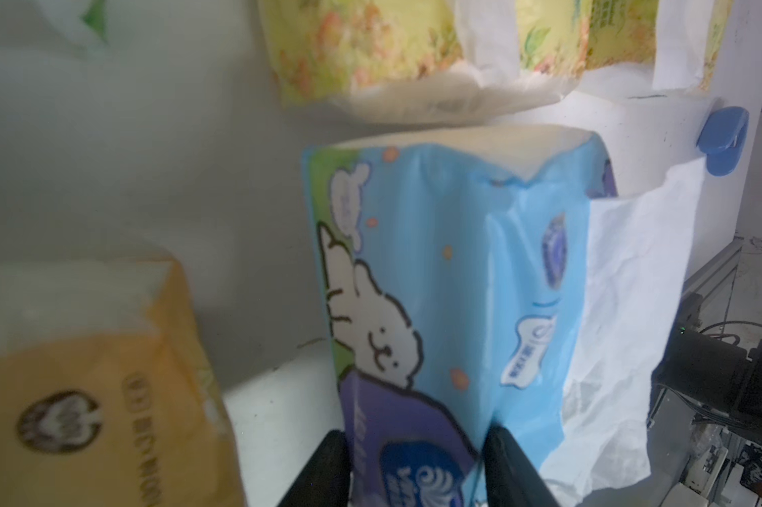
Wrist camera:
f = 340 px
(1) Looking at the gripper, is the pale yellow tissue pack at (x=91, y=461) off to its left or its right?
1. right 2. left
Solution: 2
